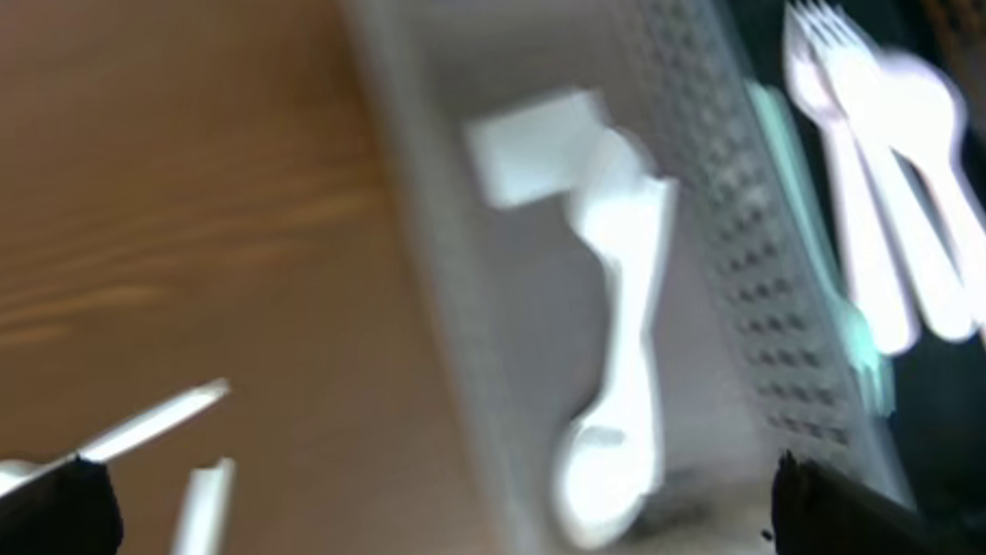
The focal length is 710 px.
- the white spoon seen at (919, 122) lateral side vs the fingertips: right
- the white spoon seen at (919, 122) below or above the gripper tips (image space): above
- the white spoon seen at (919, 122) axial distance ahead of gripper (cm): 23.3
